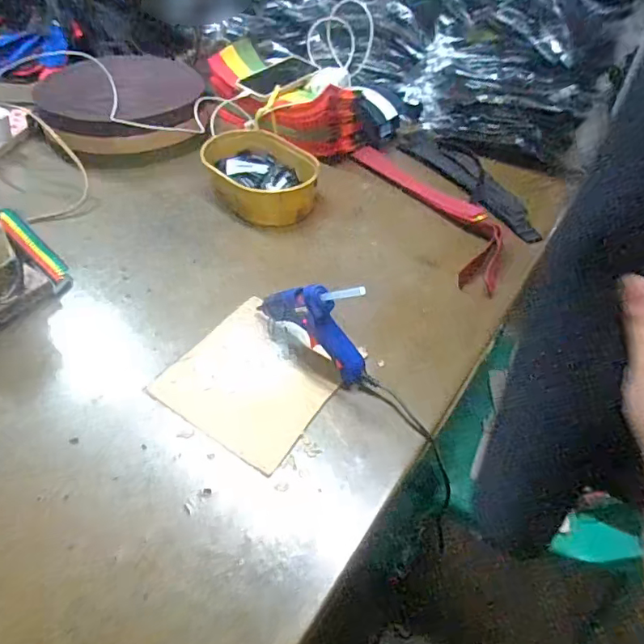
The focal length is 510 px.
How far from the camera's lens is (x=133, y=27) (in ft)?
3.391

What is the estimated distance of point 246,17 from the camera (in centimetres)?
101.6

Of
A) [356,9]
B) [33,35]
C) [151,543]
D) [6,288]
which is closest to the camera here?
[151,543]

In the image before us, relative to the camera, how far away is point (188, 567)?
0.406m

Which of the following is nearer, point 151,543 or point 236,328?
point 151,543

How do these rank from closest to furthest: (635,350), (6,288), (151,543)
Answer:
1. (635,350)
2. (151,543)
3. (6,288)

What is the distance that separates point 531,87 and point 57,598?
0.823m

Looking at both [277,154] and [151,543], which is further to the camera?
[277,154]

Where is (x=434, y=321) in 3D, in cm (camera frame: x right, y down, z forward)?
(12.9, 0.0, 59.1)

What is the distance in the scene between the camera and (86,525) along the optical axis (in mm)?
426

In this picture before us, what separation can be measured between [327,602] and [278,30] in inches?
39.33

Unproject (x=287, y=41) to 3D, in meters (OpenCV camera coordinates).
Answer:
(-0.067, -0.547, 1.000)

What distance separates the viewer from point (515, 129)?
0.820 metres

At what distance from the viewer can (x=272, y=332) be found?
0.567 m

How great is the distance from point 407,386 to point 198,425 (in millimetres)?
211

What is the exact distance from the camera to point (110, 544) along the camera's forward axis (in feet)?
1.361

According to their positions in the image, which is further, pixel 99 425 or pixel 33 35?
pixel 33 35

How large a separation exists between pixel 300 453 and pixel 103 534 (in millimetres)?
175

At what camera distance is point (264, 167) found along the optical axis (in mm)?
776

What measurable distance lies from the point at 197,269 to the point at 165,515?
1.030 feet

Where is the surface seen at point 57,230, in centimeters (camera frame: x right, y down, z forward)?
(-35.0, -12.1, 67.6)

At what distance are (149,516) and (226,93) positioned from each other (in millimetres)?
693

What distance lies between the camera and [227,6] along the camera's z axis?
1046 mm
